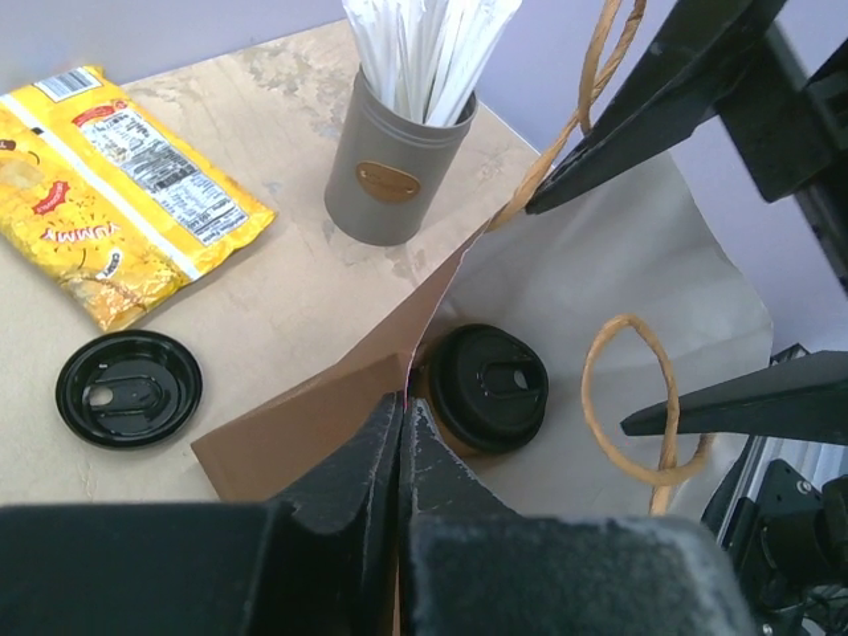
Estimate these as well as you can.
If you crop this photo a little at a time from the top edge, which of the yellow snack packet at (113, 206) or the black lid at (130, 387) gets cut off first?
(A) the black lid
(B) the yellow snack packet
B
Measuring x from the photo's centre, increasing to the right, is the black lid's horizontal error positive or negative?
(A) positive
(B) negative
B
